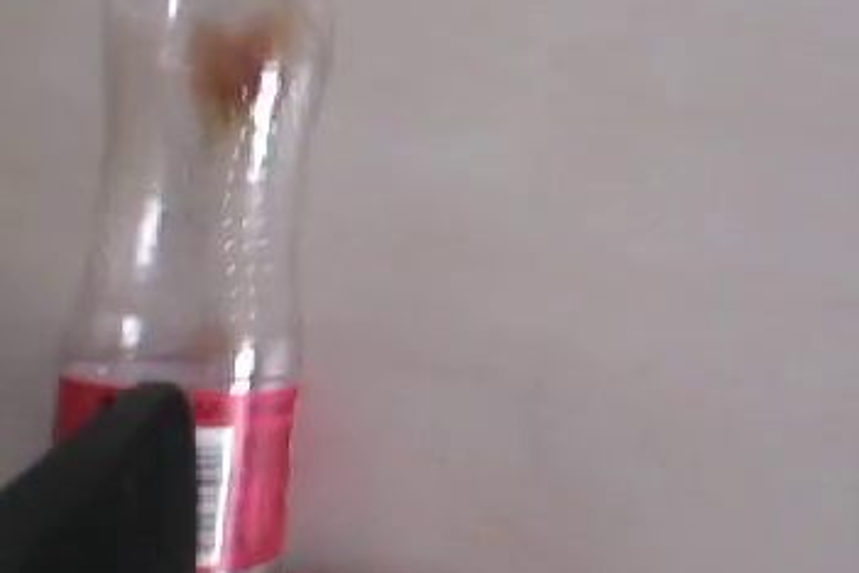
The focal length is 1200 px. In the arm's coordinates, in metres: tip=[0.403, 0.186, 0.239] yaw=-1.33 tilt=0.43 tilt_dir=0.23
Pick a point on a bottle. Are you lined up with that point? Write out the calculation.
Bottle: at (214, 40)
Going straight down, the gripper lands at: (523, 314)
Offset right in the picture ≈ -0.095 m
Offset up in the picture ≈ 0.080 m
Picture right, in the arm's axes = (cos(yaw), sin(yaw)) = (cos(-1.33), sin(-1.33)) = (0.238, -0.971)
Picture up, in the arm's axes = (-sin(yaw), cos(yaw)) = (0.971, 0.238)
Move = offset right × picture right + offset up × picture up = -0.095 × (0.238, -0.971) + 0.080 × (0.971, 0.238) = (0.055, 0.111) m
Goal = tip + move = (0.403, 0.186) + (0.055, 0.111) = (0.458, 0.297) m
Length of the move = √(0.055² + 0.111²) = 0.124 m
Lined up (within 0.02 m)? 0.124 ≥ 0.02, so no
